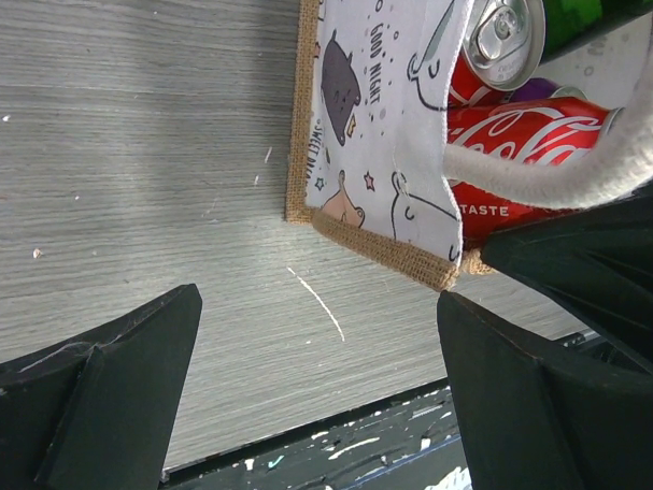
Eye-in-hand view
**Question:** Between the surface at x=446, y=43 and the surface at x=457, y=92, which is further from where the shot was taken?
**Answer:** the surface at x=457, y=92

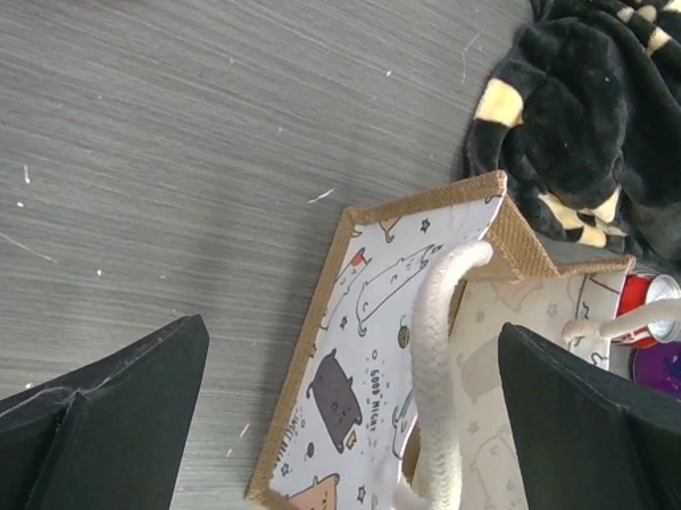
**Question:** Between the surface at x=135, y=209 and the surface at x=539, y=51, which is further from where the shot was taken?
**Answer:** the surface at x=539, y=51

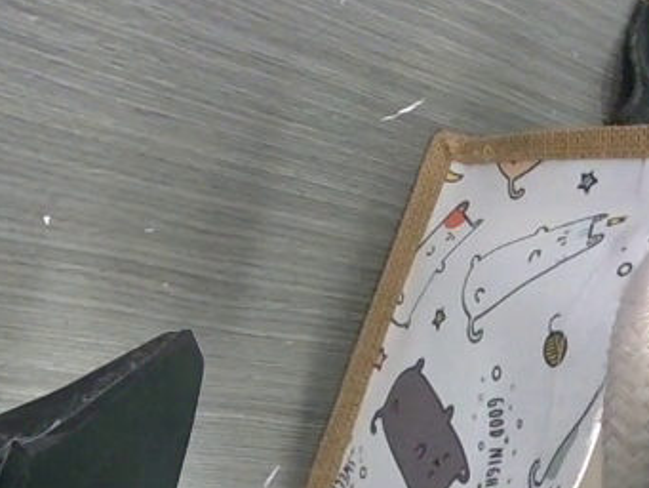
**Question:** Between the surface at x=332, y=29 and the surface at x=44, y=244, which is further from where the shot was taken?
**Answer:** the surface at x=332, y=29

